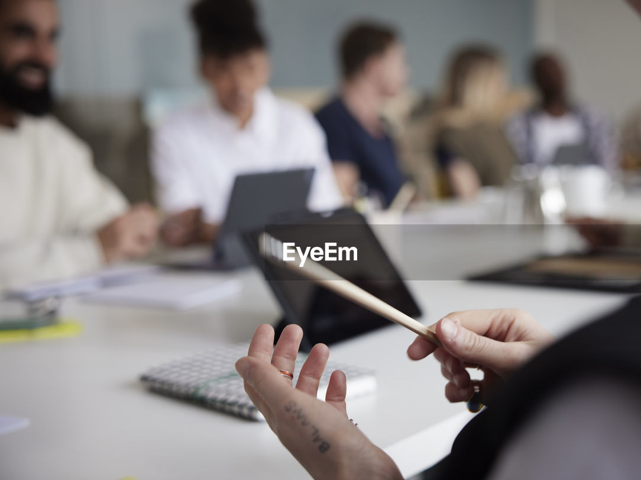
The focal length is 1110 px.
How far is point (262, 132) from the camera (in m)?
2.350
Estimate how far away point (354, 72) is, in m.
2.835
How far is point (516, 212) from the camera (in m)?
2.046
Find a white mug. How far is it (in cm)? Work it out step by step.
Position in the image: (585, 190)
Edges: (578, 166), (593, 216)
Span in pixels = sqrt((593 - 578)^2 + (216 - 166)^2) = 52 px
Actual span ≈ 9.7 cm
Distance = focal length * actual span / span in pixels = 1110 * 9.7 / 52 = 207.1 cm
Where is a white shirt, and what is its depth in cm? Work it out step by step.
Position in the image: (238, 151)
Edges: (152, 163), (324, 145)
Span in pixels = sqrt((324 - 152)^2 + (163 - 145)^2) = 173 px
Actual span ≈ 36.3 cm
Distance = focal length * actual span / span in pixels = 1110 * 36.3 / 173 = 232.9 cm
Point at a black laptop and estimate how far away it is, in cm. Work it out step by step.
Position in the image: (253, 213)
Edges: (194, 269), (313, 167)
Span in pixels = sqrt((313 - 194)^2 + (269 - 167)^2) = 157 px
Actual span ≈ 22.9 cm
Distance = focal length * actual span / span in pixels = 1110 * 22.9 / 157 = 161.9 cm
